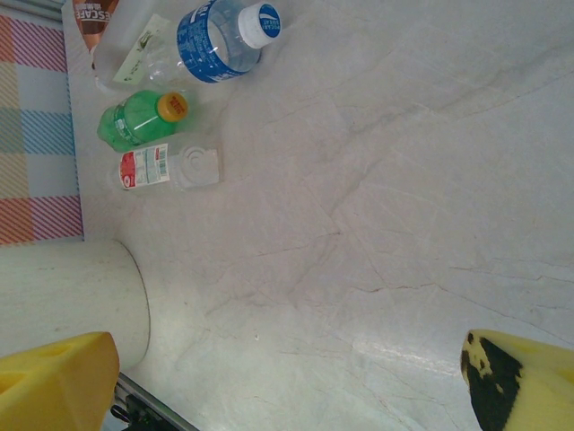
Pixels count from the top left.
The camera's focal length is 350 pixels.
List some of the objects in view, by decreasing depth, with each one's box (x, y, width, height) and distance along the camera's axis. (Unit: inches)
1. colorful checkered cloth: [0, 11, 83, 235]; 28.0 in
2. white cylindrical object: [0, 242, 150, 128]; 18.4 in
3. white plastic container: [93, 0, 76, 90]; 16.9 in
4. white cylindrical object: [93, 0, 67, 89]; 15.8 in
5. green plastic bottle: [98, 91, 90, 62]; 15.6 in
6. clear plastic bottle: [110, 133, 110, 61]; 13.8 in
7. clear plastic bottle: [144, 0, 137, 90]; 11.4 in

